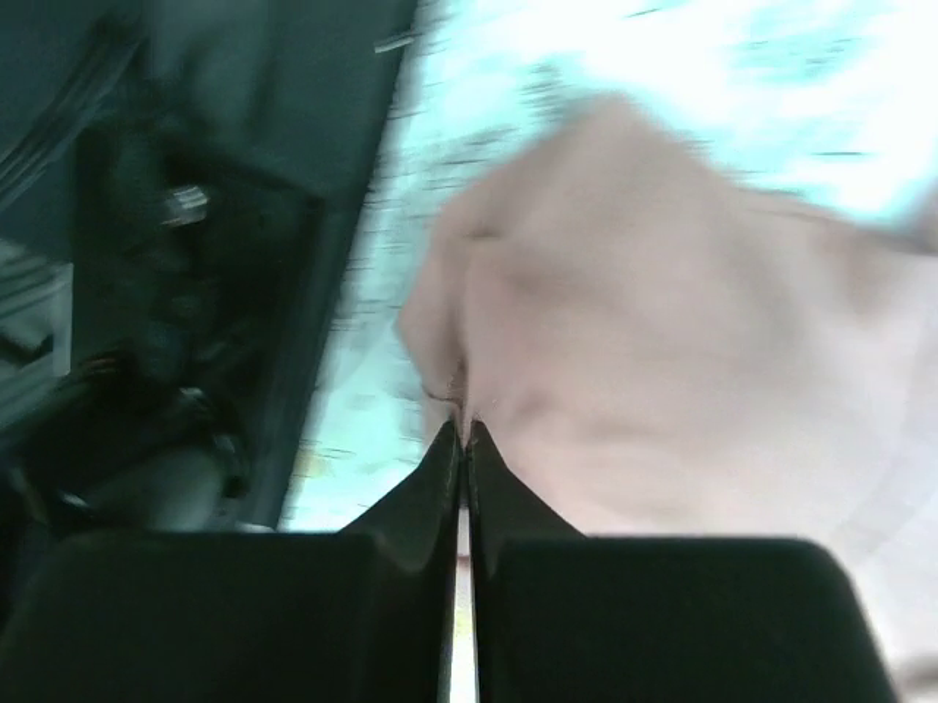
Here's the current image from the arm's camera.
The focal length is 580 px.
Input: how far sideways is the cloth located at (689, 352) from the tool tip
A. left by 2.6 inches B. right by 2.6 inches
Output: B
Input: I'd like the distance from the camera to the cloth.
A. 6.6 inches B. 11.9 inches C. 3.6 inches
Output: A
